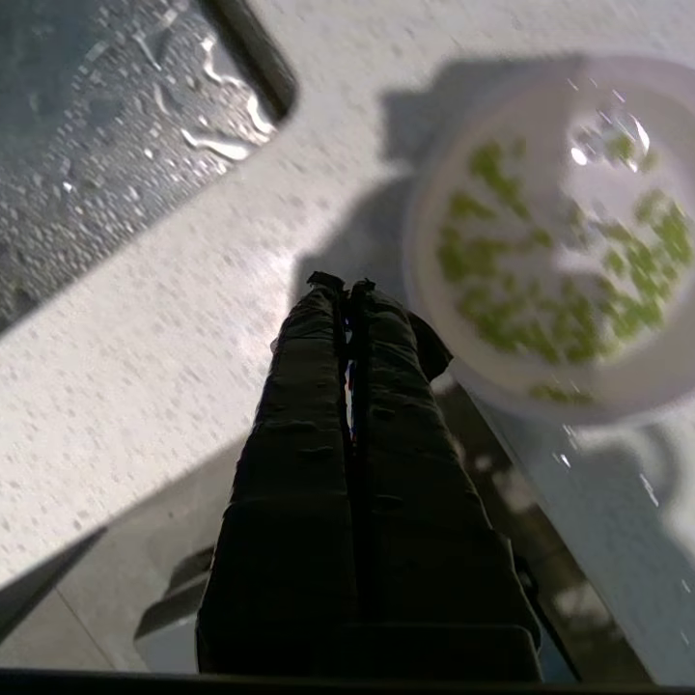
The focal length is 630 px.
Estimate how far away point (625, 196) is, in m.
0.23
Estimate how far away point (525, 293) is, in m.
0.24
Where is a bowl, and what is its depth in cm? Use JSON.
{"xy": [602, 213], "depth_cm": 23.1}
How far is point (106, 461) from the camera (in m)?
0.30
